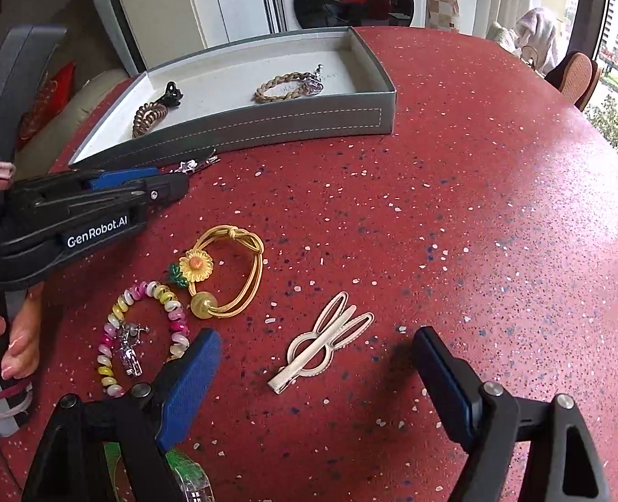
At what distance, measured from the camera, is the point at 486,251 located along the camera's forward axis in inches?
5.36

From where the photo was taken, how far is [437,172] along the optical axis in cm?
17.0

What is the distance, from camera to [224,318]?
0.441ft

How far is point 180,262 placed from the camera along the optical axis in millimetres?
142

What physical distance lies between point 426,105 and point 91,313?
311mm

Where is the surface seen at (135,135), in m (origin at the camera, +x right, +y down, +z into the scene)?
(-0.177, -0.118, 0.232)

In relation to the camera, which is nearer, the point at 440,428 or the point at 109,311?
the point at 440,428

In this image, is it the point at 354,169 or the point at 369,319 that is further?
the point at 354,169

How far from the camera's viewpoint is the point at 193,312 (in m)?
0.13

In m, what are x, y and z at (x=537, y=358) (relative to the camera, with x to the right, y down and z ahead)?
(0.116, 0.054, 0.101)

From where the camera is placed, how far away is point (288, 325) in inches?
5.10

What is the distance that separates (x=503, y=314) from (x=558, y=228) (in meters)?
0.09

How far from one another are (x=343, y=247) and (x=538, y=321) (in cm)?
11.7

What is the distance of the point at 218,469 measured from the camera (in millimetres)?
95

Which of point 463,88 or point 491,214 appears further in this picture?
point 463,88

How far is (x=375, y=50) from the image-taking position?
11.79 inches

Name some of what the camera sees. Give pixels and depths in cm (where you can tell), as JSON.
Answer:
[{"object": "bead bracelet", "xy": [139, 334]}, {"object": "red table", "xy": [485, 201], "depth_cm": 15.4}, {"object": "bunny clip", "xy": [323, 343], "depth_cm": 12.1}]

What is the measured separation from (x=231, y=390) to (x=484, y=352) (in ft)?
0.39
